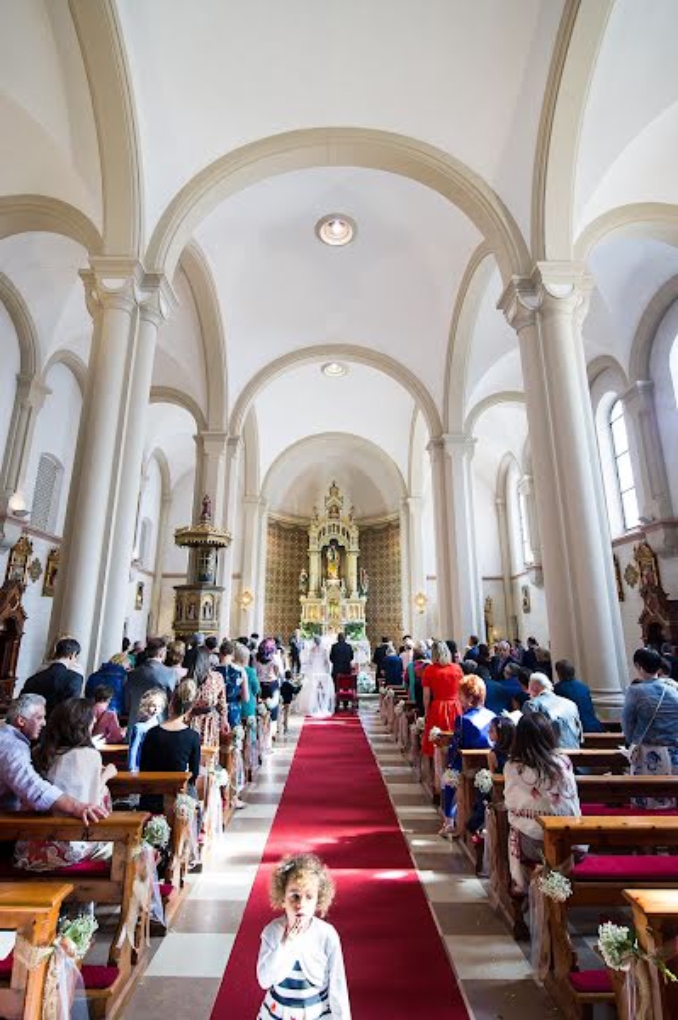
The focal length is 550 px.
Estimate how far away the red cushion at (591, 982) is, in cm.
219.1
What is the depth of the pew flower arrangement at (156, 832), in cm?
275.1
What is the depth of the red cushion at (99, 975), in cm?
223.1
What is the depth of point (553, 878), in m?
2.250
